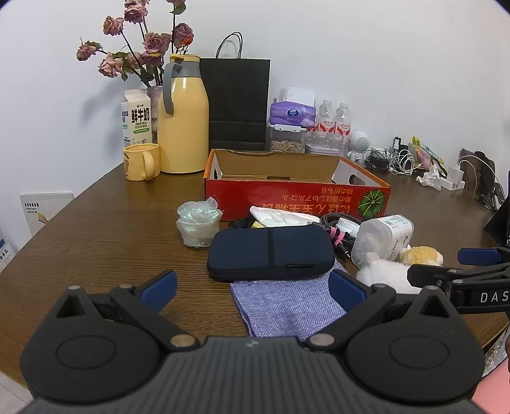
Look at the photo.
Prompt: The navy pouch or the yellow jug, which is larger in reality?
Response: The yellow jug

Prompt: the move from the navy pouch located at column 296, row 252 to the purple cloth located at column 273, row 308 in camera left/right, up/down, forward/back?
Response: Left by 2.7 cm; down by 5.1 cm; back by 3.4 cm

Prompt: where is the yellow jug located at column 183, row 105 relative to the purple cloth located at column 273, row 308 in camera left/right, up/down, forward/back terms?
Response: Left by 18.9 cm; up by 35.4 cm; forward by 29.8 cm

